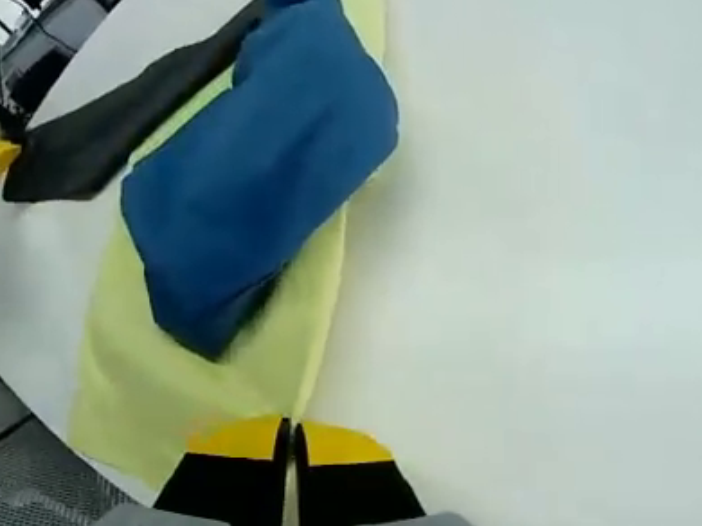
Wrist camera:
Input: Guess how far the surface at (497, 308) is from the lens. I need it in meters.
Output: 0.134
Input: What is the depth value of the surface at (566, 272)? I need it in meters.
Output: 0.131
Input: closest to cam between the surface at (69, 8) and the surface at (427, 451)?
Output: surface at (427, 451)
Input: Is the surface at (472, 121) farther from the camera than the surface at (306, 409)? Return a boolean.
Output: True
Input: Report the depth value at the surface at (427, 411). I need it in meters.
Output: 0.127
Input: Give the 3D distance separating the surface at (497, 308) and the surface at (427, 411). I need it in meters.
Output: 0.045
